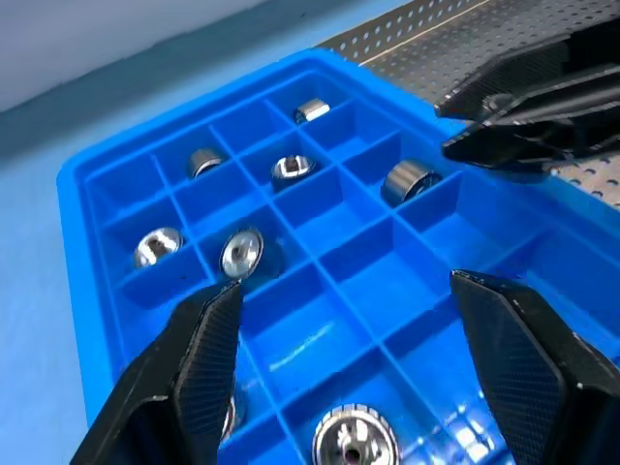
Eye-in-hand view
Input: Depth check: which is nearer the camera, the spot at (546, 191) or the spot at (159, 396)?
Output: the spot at (159, 396)
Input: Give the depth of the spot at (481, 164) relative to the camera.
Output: 140 millimeters
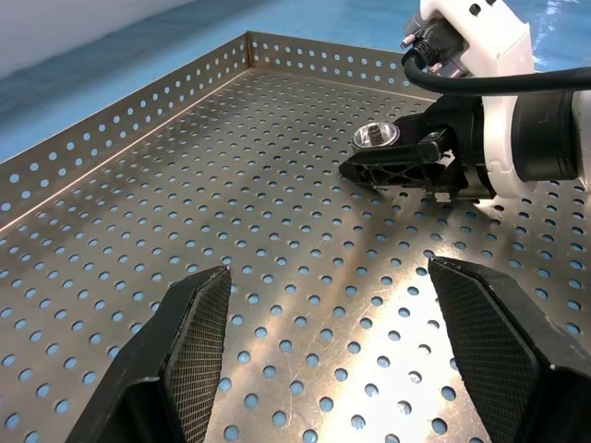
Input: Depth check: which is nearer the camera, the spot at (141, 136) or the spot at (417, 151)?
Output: the spot at (417, 151)
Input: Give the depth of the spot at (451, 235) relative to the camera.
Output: 231 millimeters
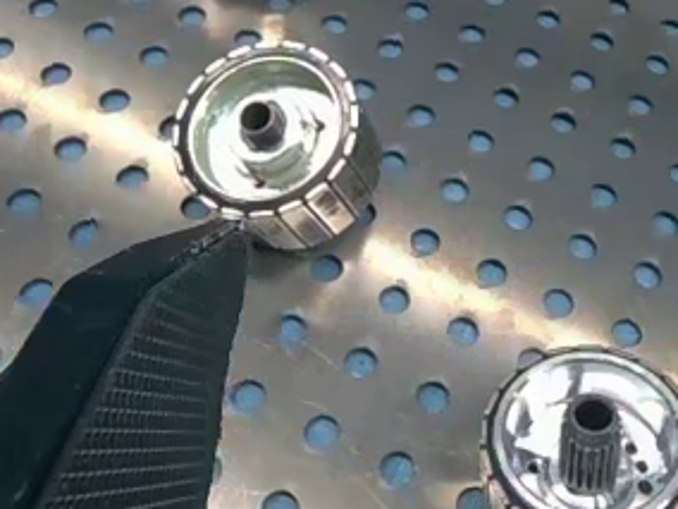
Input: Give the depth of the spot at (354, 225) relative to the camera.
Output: 211 millimeters
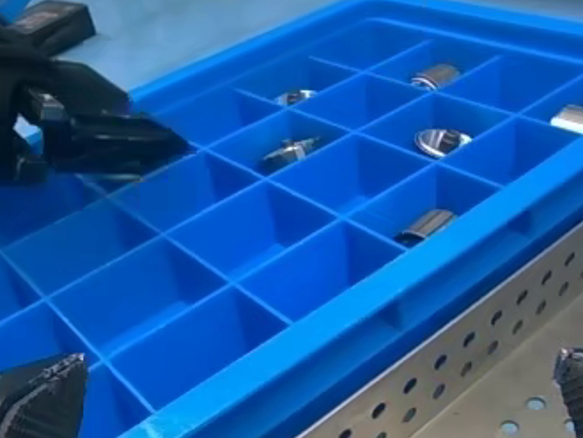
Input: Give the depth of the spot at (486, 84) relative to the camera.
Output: 394 millimeters
